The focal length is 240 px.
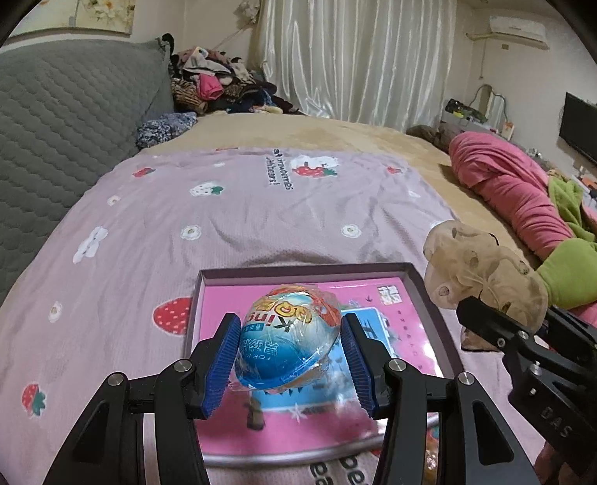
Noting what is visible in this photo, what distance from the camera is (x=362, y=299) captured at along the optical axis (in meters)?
0.312

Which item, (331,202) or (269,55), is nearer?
(331,202)

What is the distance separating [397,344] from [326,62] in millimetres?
2420

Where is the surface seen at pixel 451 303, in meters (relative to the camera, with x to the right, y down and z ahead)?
(0.089, 0.034, 0.116)

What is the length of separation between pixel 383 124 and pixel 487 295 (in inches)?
109.53

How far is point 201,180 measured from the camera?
0.511 m

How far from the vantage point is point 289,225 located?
1.338ft

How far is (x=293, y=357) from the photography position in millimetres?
99

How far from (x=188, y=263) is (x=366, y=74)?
100.65 inches

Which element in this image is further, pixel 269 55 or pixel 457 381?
pixel 269 55

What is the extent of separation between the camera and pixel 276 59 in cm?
178.4

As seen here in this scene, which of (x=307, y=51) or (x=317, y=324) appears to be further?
(x=307, y=51)

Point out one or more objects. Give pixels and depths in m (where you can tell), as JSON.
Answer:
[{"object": "foil-wrapped toy egg", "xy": [287, 335], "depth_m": 0.103}, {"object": "pink quilt", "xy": [510, 192]}, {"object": "stockings", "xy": [479, 270], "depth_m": 0.101}, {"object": "grey quilted headboard", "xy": [55, 118]}, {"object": "shallow pink-lined box", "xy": [420, 285]}, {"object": "green cloth", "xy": [572, 270]}]

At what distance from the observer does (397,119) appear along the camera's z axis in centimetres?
235.1

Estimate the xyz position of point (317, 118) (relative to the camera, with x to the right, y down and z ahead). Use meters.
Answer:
(0.111, -0.718, 1.261)

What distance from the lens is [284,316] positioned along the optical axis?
110 mm

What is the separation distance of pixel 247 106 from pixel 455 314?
5.397 ft

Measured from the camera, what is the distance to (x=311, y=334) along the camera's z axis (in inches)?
4.23
